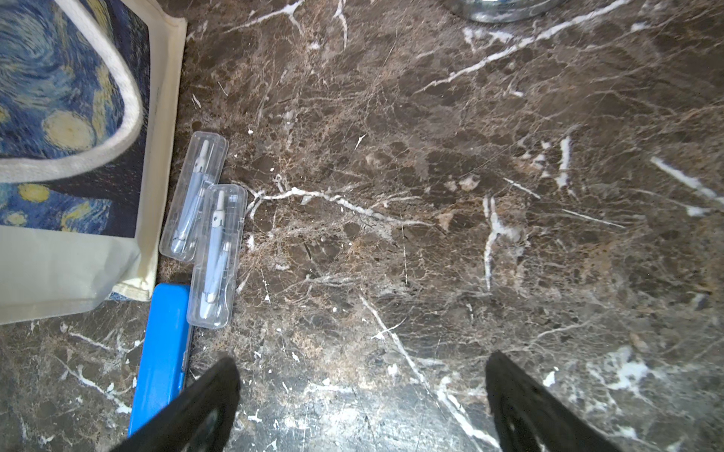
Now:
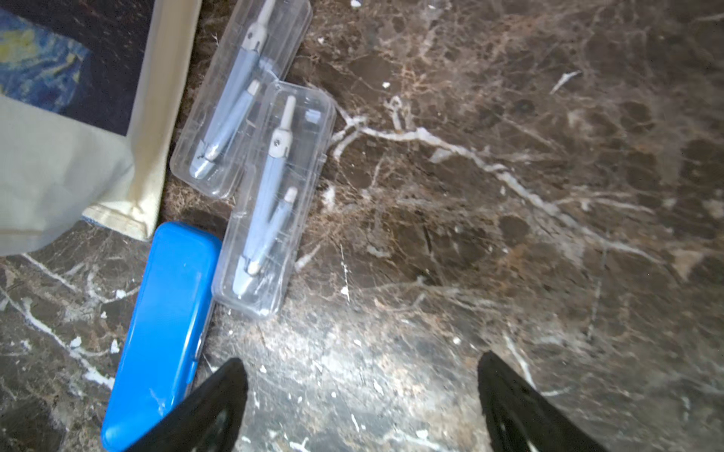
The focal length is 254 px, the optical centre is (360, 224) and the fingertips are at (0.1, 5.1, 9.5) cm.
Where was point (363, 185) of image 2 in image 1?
[268, 229]
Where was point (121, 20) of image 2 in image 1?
[126, 182]
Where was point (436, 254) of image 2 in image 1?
[313, 258]
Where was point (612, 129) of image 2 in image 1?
[389, 158]
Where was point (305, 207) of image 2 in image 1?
[238, 252]
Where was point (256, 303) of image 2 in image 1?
[215, 319]
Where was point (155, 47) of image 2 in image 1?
[146, 186]
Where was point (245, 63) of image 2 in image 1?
[195, 180]
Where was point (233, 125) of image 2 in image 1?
[192, 216]
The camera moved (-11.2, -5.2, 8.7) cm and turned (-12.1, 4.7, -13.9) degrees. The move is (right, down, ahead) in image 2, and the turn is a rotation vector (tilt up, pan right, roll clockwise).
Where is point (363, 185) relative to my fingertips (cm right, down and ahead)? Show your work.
Match in image 1: (268, 229)
Lens distortion: small
Without the rotation = (268, 229) rotated by (12.1, -4.7, 13.9) degrees = (249, 148)
Shift in x = 249 - 363 = -114 px
Pixels from centre = 249 - 360 = -111 px
Depth = (focal length · move right - pixels from centre · move ahead) / shift = (254 · (-11.2) - (-111) · 8.7) / (-114) = (-2844.8 - (-965.7)) / (-114) = -1879.1 / (-114) = 16.5 cm
Right of the camera ≈ 0.2 cm
Down from the camera ≈ -2.3 cm
From the fingertips = (right, down, depth) - fingertips = (0.2, -2.3, 16.5) - (0.1, 5.1, 9.5) = (0.1, -7.4, 7.0) cm
Between the fingers? no
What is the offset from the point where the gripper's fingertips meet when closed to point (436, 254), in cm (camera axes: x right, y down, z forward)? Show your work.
Match in image 1: (313, 258)
Lens distortion: small
Without the rotation = (313, 258) rotated by (12.1, -4.7, 13.9) degrees = (291, 190)
Shift in x = 291 - 436 = -145 px
Pixels from centre = 291 - 360 = -69 px
Depth = (focal length · move right - pixels from centre · move ahead) / shift = (254 · (-11.2) - (-69) · 8.7) / (-145) = (-2844.8 - (-600.3)) / (-145) = -2244.5 / (-145) = 15.5 cm
Right of the camera = (x - centre x) · depth / focal length = (436 - 360) · 15.5 / 254 = 4.6 cm
Down from the camera = (y - centre y) · depth / focal length = (254 - 224) · 15.5 / 254 = 1.8 cm
From the fingertips = (right, down, depth) - fingertips = (4.6, 1.8, 15.5) - (0.1, 5.1, 9.5) = (4.5, -3.3, 6.0) cm
Between the fingers? no
